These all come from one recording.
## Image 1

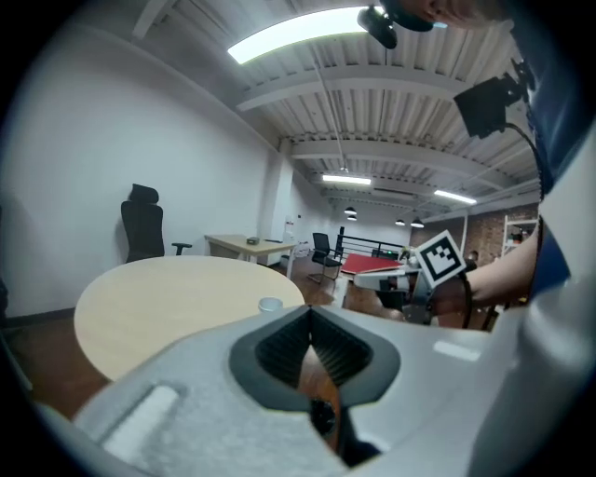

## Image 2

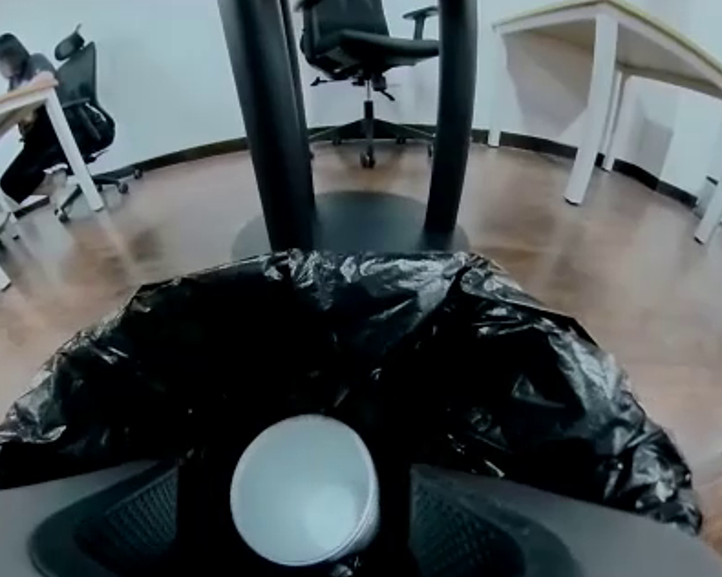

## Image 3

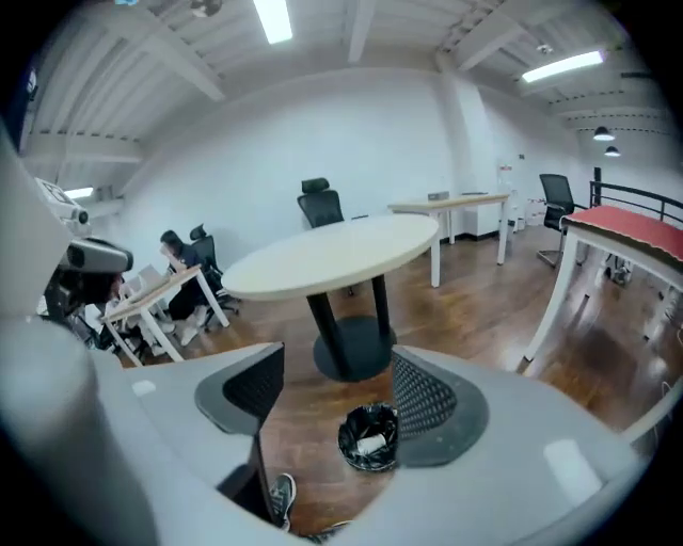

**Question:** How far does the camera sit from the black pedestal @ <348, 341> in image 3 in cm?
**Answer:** 95 cm

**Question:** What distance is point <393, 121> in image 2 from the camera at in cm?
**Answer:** 149 cm

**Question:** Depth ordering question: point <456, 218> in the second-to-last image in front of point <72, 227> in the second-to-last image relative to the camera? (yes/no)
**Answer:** Yes

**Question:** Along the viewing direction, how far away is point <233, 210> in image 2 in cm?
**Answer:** 78 cm

